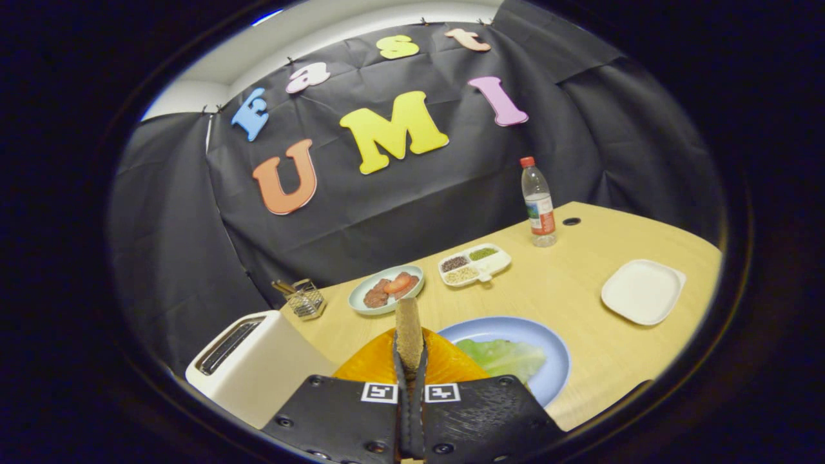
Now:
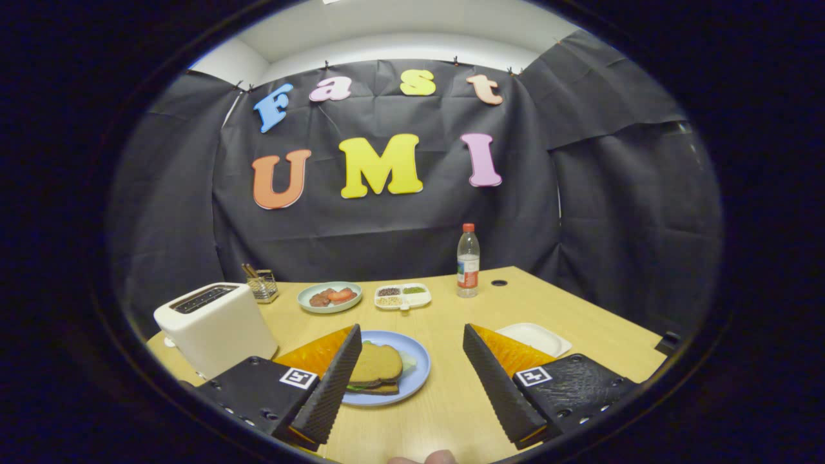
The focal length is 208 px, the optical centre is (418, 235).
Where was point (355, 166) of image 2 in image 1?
[366, 138]
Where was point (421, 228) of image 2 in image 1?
[463, 185]
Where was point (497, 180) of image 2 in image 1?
[524, 116]
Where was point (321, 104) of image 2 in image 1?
[303, 92]
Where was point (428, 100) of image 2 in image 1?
[417, 58]
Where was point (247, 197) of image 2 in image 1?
[260, 210]
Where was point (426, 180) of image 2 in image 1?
[449, 131]
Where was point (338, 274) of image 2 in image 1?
[387, 259]
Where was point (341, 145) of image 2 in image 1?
[343, 122]
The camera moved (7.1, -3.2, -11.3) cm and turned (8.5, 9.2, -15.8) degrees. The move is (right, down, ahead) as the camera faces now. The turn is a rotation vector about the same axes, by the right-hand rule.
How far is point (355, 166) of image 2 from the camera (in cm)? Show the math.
Same point in image 1: (366, 138)
Lens distortion: too large to triangulate
Depth ≈ 83.6 cm
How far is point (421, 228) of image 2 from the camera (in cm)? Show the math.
Same point in image 1: (463, 185)
Lens distortion: too large to triangulate
Depth ≈ 89.2 cm
